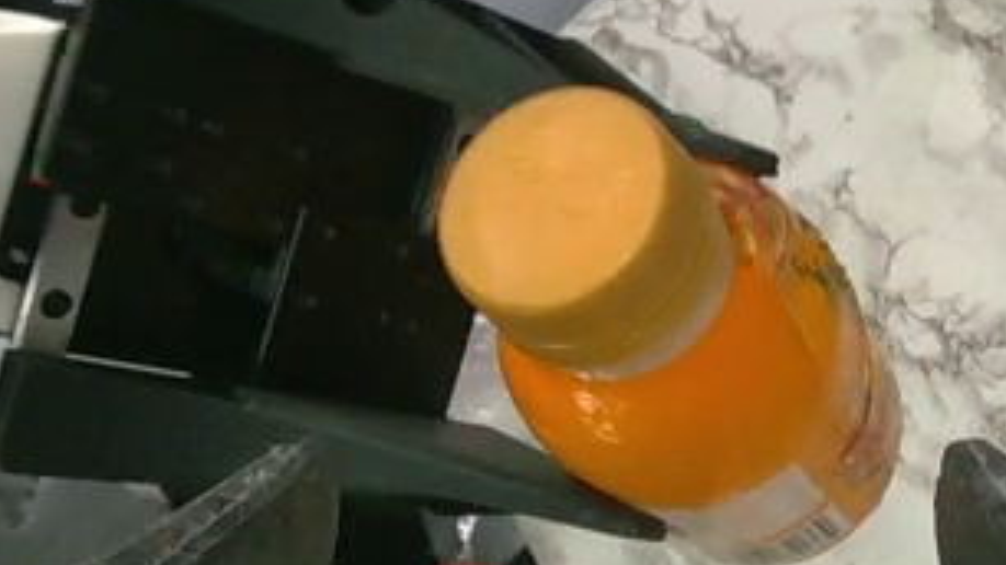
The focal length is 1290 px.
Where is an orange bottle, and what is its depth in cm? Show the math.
Pixel: (695, 366)
Endpoints: (575, 470), (763, 189)
Span in pixels = √((763 − 575)² + (470 − 189)²) = 338 px
Actual span ≈ 5.9 cm
Distance = focal length × actual span ÷ span in pixels = 1290 × 5.9 ÷ 338 = 22.5 cm
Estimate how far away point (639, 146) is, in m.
0.189
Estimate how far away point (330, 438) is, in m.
0.238
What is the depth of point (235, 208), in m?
0.255
